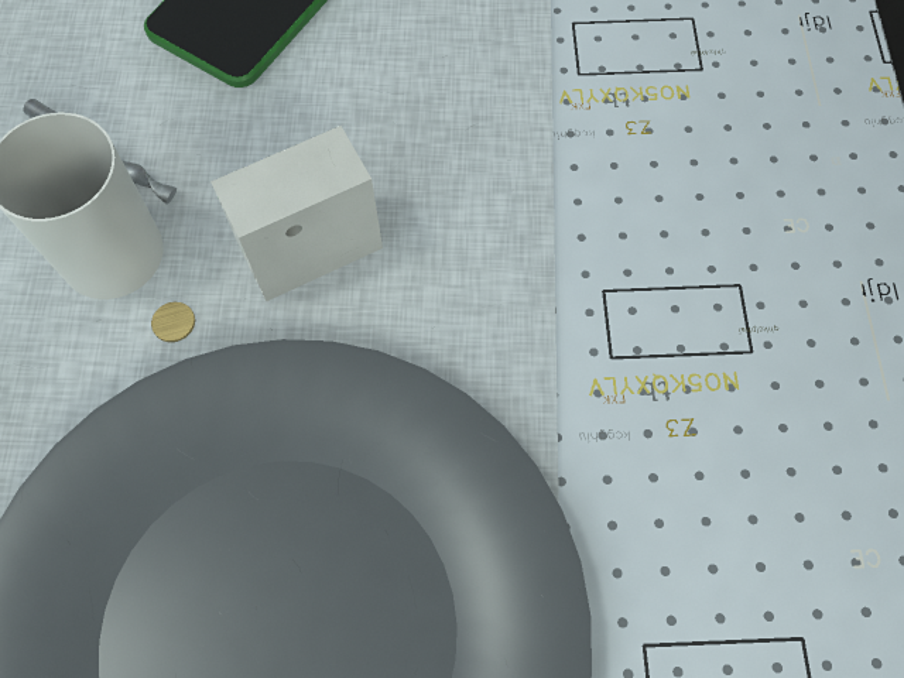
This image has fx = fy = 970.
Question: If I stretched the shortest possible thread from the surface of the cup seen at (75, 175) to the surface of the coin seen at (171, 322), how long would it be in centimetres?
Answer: 1.6cm

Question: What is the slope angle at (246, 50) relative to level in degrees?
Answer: 0°

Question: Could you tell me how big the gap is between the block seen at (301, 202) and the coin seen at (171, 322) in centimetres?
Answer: 3.3cm

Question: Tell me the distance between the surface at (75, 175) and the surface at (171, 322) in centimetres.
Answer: 8.2cm

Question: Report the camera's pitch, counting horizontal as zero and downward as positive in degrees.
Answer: 67°

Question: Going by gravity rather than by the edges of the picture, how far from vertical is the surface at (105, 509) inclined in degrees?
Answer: 77°

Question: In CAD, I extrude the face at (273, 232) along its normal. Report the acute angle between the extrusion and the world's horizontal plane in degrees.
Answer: 0°

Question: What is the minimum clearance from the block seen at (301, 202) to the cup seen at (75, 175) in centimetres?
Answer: 3.7cm

